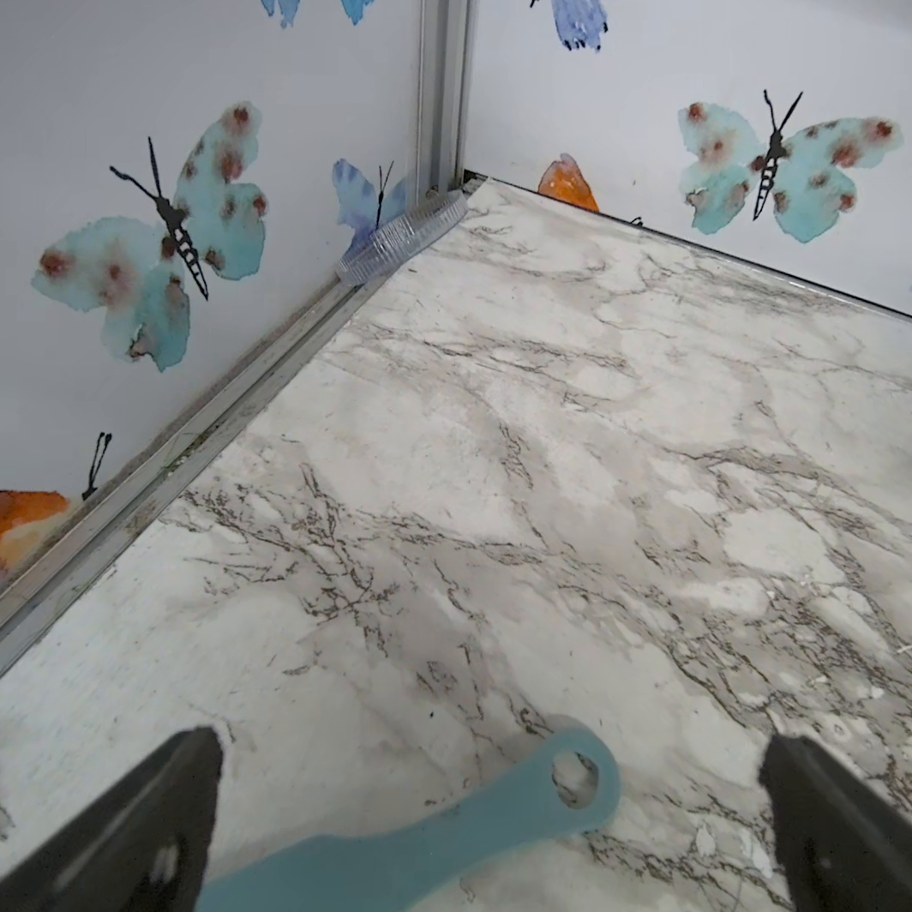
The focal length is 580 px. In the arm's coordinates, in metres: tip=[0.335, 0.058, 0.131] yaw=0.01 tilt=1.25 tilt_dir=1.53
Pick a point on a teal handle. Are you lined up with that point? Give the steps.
Teal handle: pixel (374, 872)
Going straight down, the gripper lands at: (440, 898)
Offset right in the image ≈ -0.021 m
Offset up in the image ≈ 0.006 m
Image right, in the arm's axes = (cos(yaw), sin(yaw)) = (cos(0.01), sin(0.01)) = (1.000, 0.010)
Image up, in the arm's axes = (-sin(yaw), cos(yaw)) = (-0.010, 1.000)
Move = offset right * image right + offset up * image up = -0.021 * (1.000, 0.010) + 0.006 * (-0.010, 1.000) = (-0.021, 0.006) m
Goal = tip + move = (0.335, 0.058) + (-0.021, 0.006) = (0.314, 0.064) m
Length of the move = sqrt((-0.021)^2 + 0.006^2) = 0.022 m
Lined up (within 0.02 m)? 0.022 >= 0.02, so no
